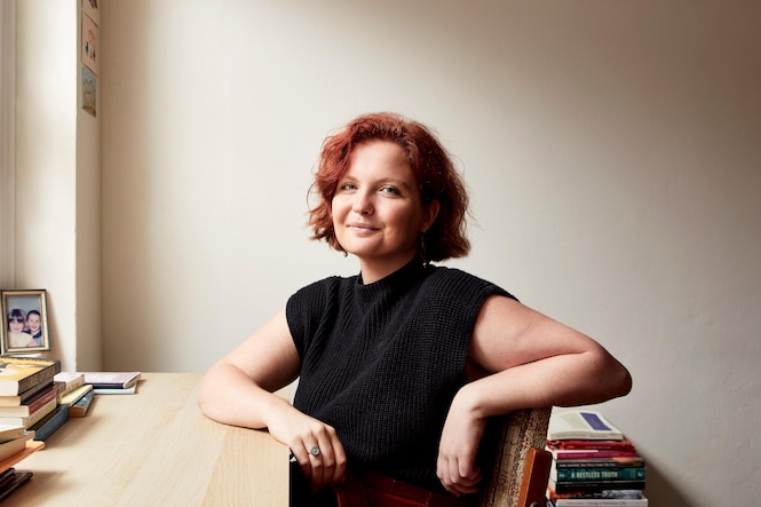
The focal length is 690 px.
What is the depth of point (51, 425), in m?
1.201
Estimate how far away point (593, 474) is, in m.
2.059
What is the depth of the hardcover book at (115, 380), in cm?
157.2
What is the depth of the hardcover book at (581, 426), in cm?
212.1
